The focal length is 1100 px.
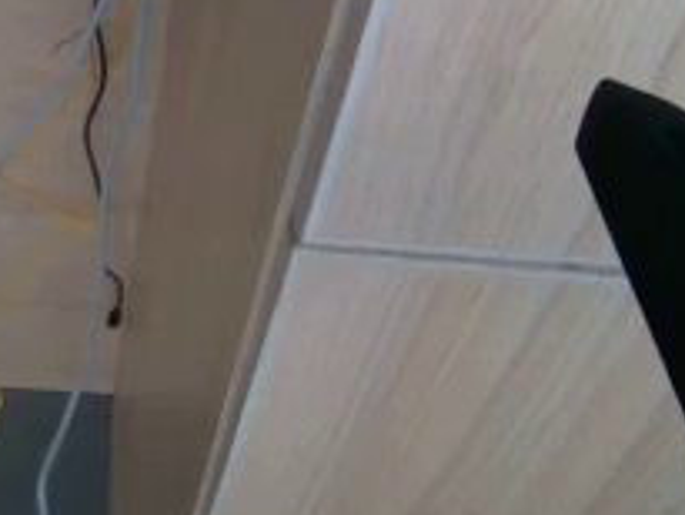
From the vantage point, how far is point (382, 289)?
41.2cm

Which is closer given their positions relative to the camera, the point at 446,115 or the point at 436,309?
the point at 446,115

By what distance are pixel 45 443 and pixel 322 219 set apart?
90.3cm

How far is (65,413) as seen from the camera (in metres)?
1.22

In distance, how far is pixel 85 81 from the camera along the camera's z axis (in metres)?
0.91

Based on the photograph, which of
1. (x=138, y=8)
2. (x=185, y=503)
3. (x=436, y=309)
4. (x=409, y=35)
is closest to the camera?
(x=409, y=35)

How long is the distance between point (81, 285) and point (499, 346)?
74.7cm

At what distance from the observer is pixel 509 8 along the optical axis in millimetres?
324

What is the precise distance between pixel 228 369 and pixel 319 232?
0.12 metres

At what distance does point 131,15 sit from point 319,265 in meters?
0.53

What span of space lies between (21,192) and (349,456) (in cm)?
61.3

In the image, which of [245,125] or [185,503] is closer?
[245,125]

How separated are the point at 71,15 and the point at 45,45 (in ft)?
0.13

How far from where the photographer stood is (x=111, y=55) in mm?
893

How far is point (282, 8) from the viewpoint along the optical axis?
1.351 feet

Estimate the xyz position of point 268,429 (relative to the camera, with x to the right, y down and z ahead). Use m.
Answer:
(-0.032, 0.071, 0.474)

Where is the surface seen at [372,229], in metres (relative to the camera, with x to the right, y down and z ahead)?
(0.009, -0.010, 0.387)

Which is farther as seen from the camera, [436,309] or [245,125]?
[245,125]

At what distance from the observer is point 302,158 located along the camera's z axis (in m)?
0.38

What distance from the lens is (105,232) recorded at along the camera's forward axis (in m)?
1.06

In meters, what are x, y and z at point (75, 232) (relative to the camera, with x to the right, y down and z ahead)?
(-0.258, -0.023, 1.061)

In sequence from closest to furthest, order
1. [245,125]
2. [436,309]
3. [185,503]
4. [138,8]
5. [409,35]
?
[409,35] → [436,309] → [245,125] → [185,503] → [138,8]

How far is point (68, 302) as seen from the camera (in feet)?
3.74
